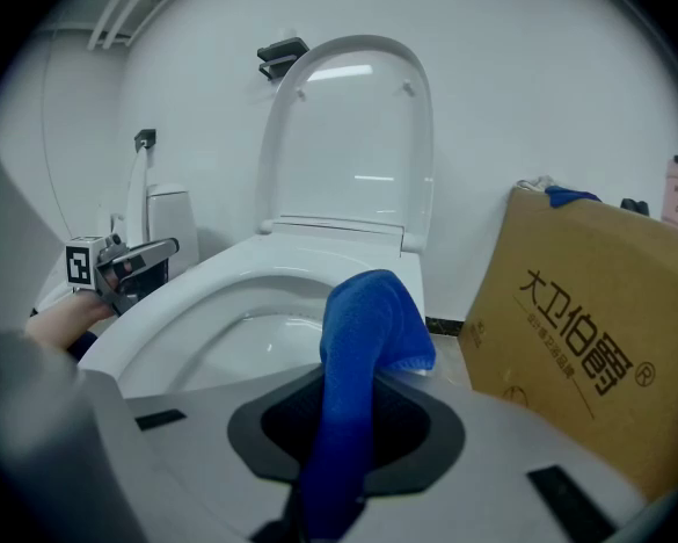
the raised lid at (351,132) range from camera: 33.3 cm
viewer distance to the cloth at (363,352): 8.8 cm
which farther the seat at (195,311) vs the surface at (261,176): The surface at (261,176)
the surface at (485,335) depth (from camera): 47.3 cm
